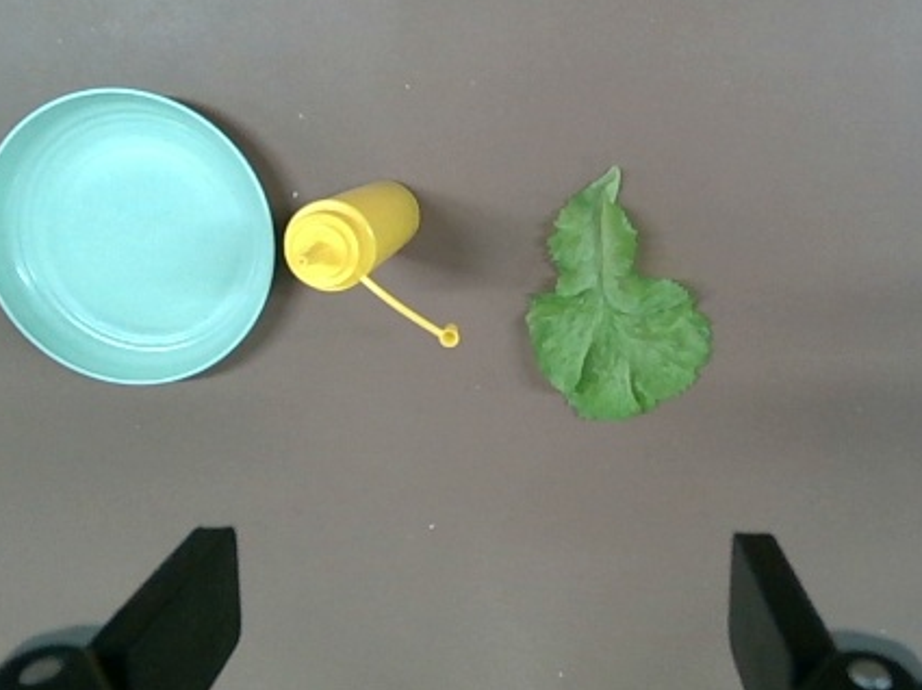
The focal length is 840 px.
[request] Tracing a straight line with your finger from the yellow squeeze bottle at (354, 237) toward the green lettuce leaf, do you move right or left?
[reply] right
[request] Along the camera's left-right direction, which way would the yellow squeeze bottle at (354, 237) have to move to get closer to the green lettuce leaf: left or right?
[reply] right
